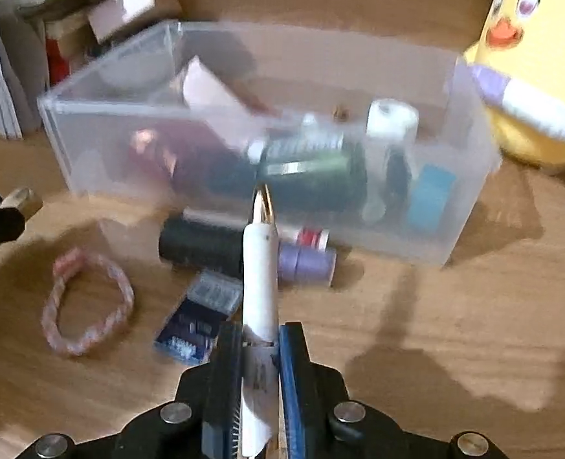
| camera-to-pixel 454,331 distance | 7 in |
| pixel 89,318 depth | 7 in |
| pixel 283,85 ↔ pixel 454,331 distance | 10 in |
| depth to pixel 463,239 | 9 in |
